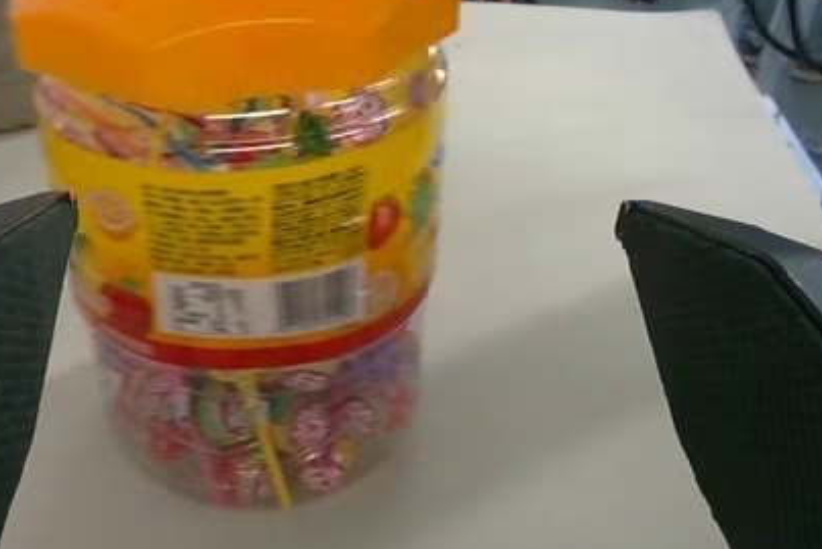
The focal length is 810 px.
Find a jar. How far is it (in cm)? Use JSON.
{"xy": [239, 190], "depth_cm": 22.3}
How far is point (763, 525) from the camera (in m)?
0.07
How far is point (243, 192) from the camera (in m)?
0.22
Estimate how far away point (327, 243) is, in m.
0.24
